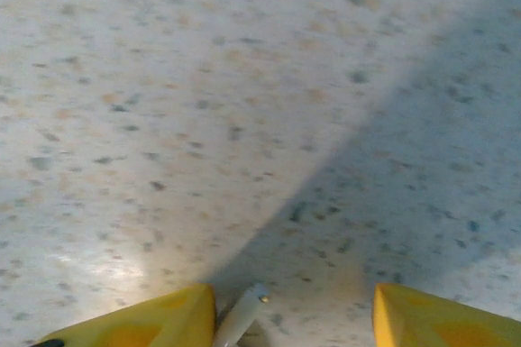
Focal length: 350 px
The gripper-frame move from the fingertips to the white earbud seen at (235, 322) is 16 mm left, 6 mm down and 2 mm back.
